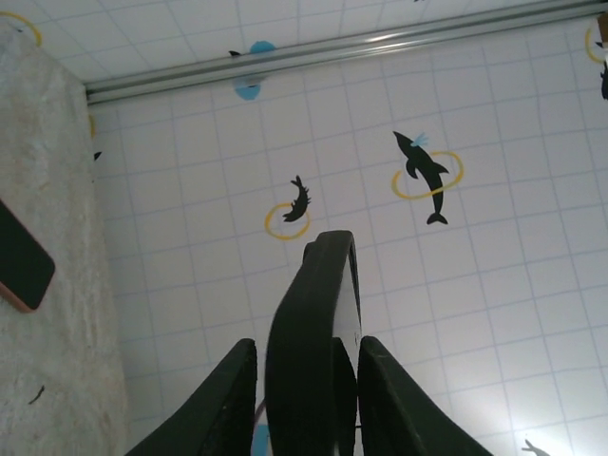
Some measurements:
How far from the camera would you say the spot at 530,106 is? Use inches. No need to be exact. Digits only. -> 27
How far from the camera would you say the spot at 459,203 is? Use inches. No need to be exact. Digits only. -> 27
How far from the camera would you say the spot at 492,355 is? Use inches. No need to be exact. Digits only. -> 26
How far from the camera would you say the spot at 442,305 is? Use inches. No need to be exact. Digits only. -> 26
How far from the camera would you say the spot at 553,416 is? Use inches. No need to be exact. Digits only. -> 25
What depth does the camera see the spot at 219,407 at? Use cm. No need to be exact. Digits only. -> 7
